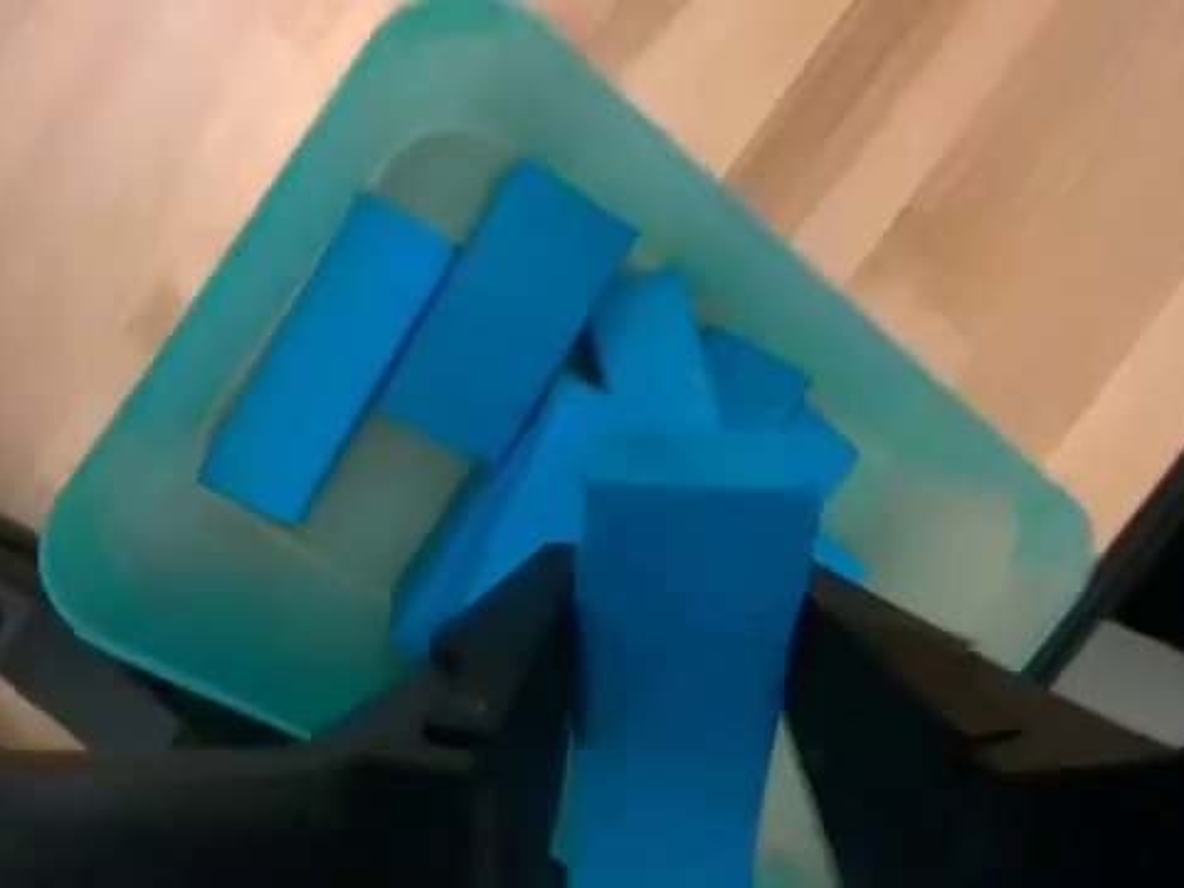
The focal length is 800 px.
Q1. Which side of the blue block near column 282, row 432 would you tap to send it away from the middle of the picture, left or right? Return JSON.
A1. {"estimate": "right"}

Q2. To retreat from the translucent teal plastic tray near column 233, row 603, should a gripper at the image's centre head left or right in the picture? Return JSON.
A2. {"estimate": "right"}

Q3. Which half of the photo, left or right, would you crop off to keep the blue block near column 282, row 432? Return JSON.
A3. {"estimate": "right"}

